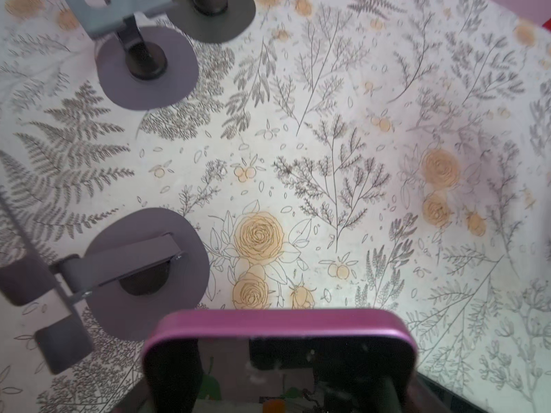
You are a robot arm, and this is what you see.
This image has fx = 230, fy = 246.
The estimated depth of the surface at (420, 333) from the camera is 18 cm.
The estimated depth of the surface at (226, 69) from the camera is 22 cm.
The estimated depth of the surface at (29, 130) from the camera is 19 cm.
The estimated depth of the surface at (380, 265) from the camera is 19 cm.
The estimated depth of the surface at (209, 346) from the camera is 6 cm.
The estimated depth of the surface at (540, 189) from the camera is 22 cm.
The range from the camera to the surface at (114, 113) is 20 cm.
